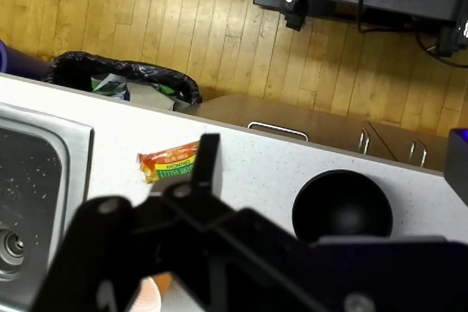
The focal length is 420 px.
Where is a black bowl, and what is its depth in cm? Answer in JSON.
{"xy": [340, 203], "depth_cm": 57.7}
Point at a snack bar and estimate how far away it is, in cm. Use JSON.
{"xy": [171, 164], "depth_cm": 59.3}
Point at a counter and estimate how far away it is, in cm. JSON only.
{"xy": [257, 158], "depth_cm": 59.8}
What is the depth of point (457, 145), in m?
0.151
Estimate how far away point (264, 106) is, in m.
1.286
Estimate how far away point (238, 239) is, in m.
0.089
